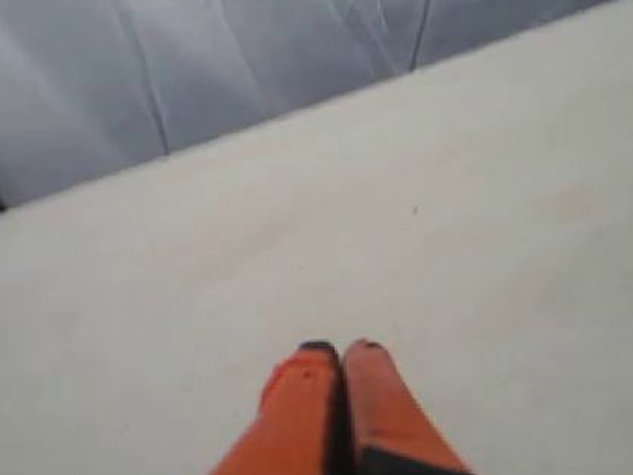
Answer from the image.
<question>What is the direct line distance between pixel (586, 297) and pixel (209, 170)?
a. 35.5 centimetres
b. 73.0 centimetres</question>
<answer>a</answer>
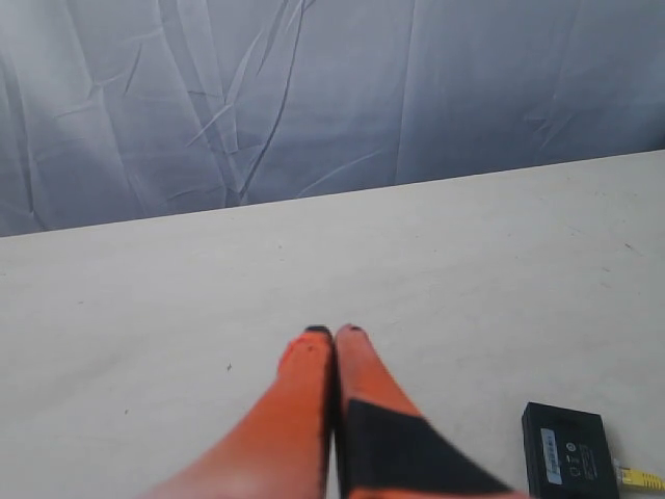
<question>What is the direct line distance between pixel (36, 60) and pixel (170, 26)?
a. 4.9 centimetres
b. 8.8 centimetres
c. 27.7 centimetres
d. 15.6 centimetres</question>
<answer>d</answer>
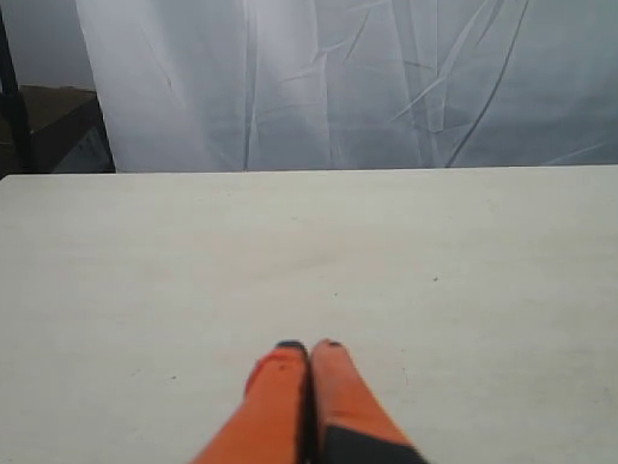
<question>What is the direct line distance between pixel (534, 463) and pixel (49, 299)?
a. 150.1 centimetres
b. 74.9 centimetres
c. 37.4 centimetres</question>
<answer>c</answer>
